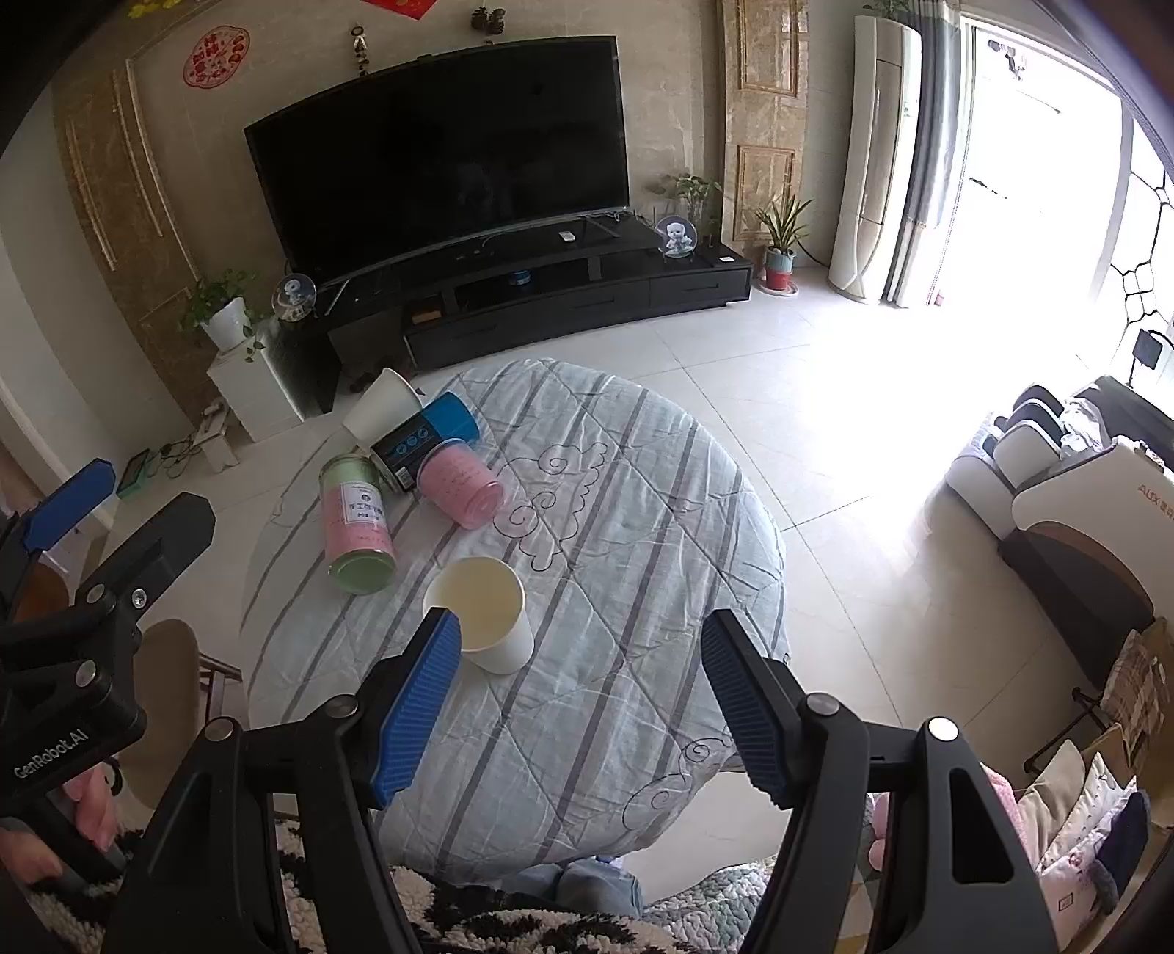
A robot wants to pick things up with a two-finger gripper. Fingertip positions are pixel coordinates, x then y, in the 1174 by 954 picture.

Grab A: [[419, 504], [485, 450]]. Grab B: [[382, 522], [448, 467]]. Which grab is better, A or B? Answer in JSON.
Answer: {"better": "A", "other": "finger_hits_object"}

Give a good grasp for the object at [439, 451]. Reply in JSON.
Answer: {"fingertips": [[430, 514], [494, 467]]}

